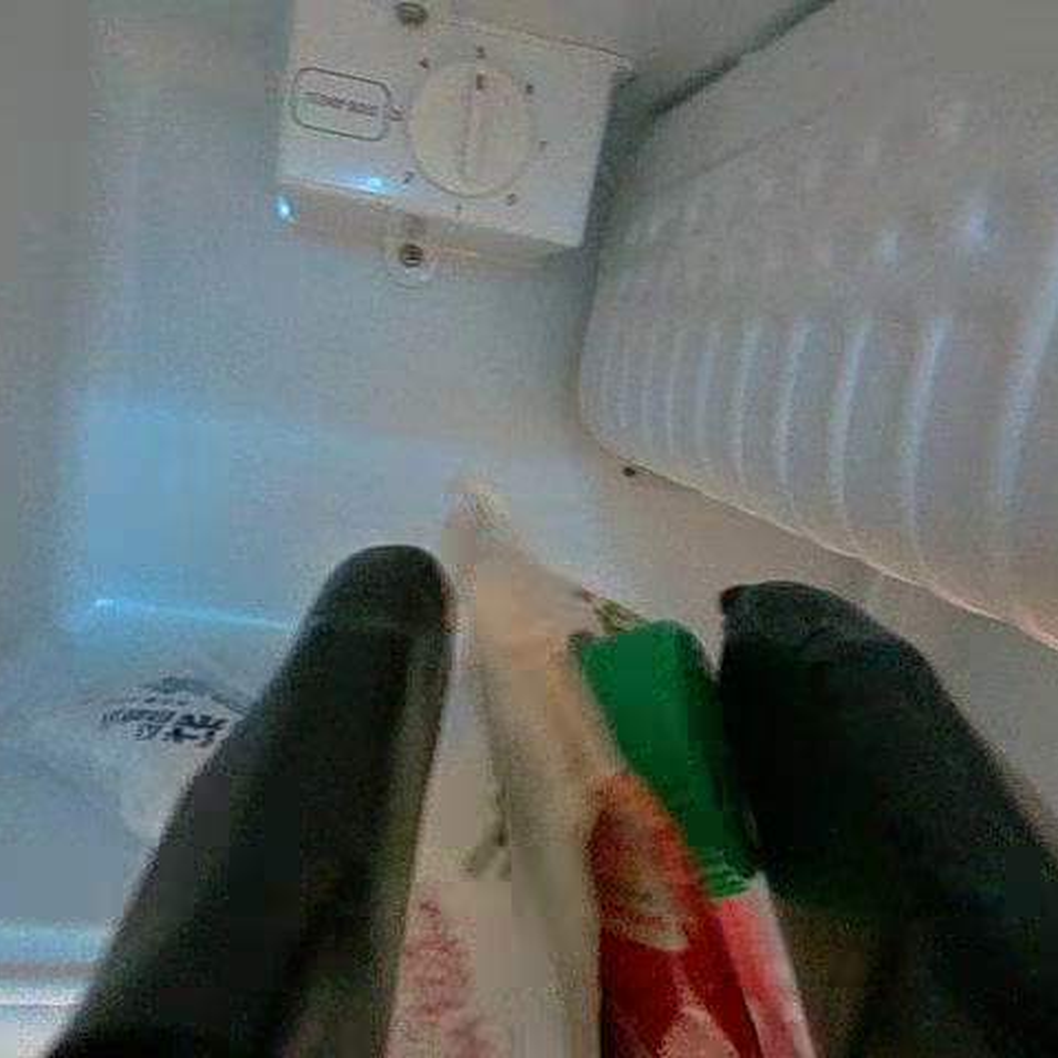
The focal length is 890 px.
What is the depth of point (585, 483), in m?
0.287
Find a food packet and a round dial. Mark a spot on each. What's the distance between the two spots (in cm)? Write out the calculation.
Food packet: at (633, 884), depth ≈ 7.2 cm
Round dial: at (448, 122), depth ≈ 21.2 cm
Difference across the image ≈ 12.6 cm
Depth difference = 21.2 - 7.2 = 14.0 cm
Straight-line distance = √(difference across the image² + depth difference²) = √(12.6² + 14.0²) = 18.8 cm
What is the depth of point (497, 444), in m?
0.283
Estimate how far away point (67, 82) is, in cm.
23.2
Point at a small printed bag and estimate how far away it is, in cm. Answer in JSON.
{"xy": [162, 730], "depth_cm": 23.5}
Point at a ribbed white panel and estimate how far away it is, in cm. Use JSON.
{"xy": [909, 355], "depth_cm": 12.1}
